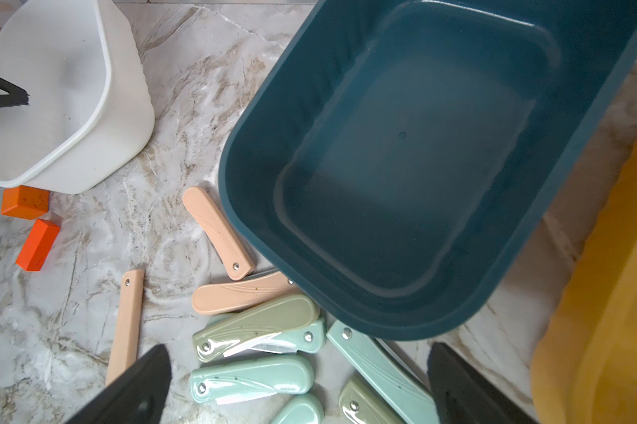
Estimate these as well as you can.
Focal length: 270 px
**Question:** tool tip to the sage green knife near (292,312), distance please
Use millimeters.
**Answer:** 88

**Question:** Which one is the hand closer to, the dark teal tub near (415,127) or the mint knife near (402,391)?
**Answer:** mint knife

**Question:** For the tool to point directly at the mustard yellow tub near (588,407), does it move up or down in the camera picture?
**Answer:** down

**Question:** how far left-right is the mustard yellow tub near (588,407) relative to the hand
Use millimeters. Positive means right.
**Answer:** 102

